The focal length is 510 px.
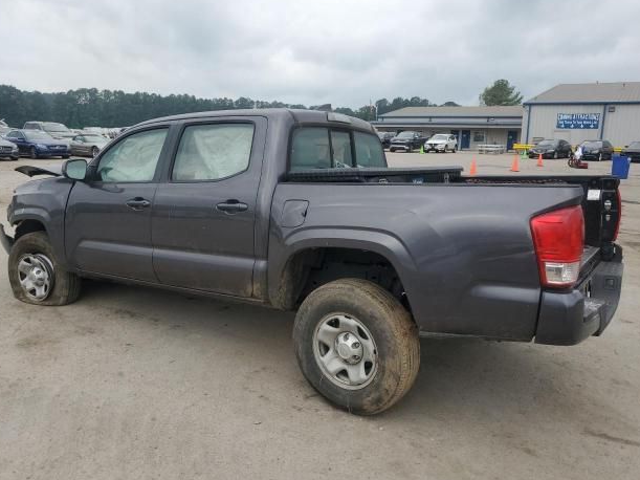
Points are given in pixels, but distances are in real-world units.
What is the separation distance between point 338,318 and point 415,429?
77cm

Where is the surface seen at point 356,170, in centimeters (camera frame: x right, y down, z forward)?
(23, -44, 323)

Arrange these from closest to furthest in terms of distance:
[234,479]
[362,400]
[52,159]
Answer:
1. [234,479]
2. [362,400]
3. [52,159]

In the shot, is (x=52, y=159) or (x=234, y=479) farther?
(x=52, y=159)

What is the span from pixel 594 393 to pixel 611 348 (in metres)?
0.88

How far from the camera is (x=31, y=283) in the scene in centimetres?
485

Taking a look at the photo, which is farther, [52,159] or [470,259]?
[52,159]

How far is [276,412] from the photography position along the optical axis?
3.08 m

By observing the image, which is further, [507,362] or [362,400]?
[507,362]

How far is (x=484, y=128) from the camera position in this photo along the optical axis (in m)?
63.4

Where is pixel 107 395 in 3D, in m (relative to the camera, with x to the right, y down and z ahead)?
(-1.34, 0.98, 3.23)

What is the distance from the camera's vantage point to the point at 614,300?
3299 millimetres

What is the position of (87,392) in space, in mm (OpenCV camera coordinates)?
(-1485, 973, 3272)

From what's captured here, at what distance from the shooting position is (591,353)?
13.1 ft

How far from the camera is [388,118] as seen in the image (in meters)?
70.6

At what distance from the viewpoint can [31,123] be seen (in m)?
31.3

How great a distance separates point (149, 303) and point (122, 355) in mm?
1234

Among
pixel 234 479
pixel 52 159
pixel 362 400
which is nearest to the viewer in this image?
pixel 234 479

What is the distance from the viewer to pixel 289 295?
3.45m

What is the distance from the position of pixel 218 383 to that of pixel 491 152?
51682mm

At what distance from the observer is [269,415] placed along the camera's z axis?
3.05 meters

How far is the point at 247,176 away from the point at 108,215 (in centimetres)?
144

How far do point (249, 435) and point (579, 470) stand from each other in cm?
172
